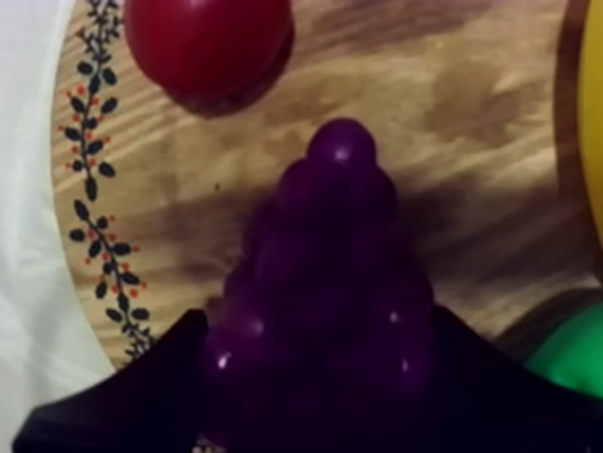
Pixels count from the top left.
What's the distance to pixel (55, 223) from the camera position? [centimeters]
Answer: Approx. 18.9 cm
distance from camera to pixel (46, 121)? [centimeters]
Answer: Approx. 18.3 cm
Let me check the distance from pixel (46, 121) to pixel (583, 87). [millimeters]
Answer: Approx. 208 mm
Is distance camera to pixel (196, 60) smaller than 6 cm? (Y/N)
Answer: N
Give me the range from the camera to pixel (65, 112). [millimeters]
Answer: Approx. 166 mm
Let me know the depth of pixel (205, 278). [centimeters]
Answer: Approx. 16.8 cm
